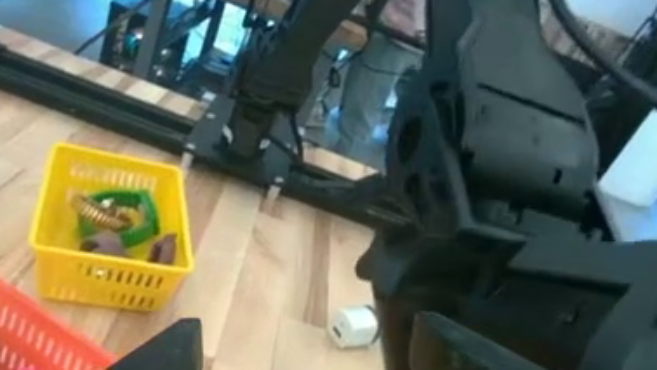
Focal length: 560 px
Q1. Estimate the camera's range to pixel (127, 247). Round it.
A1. 0.5 metres.

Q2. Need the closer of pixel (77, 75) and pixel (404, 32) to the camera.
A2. Pixel (77, 75).

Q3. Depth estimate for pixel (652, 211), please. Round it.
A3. 4.1 metres.

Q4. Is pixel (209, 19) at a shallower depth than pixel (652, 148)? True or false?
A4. True.

